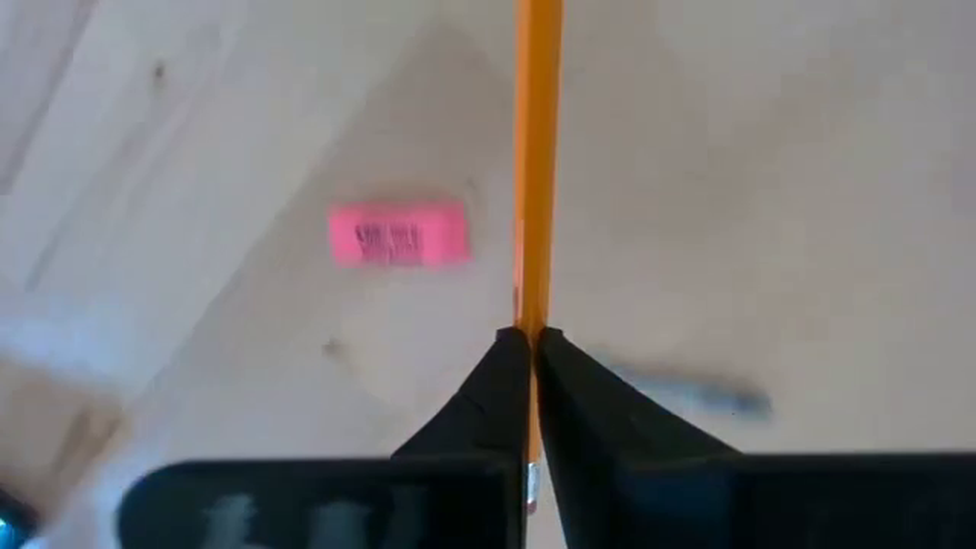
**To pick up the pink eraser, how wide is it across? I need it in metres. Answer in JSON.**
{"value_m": 0.021}

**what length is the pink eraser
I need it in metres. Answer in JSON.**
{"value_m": 0.050}

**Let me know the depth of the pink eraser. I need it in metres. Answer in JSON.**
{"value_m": 0.176}

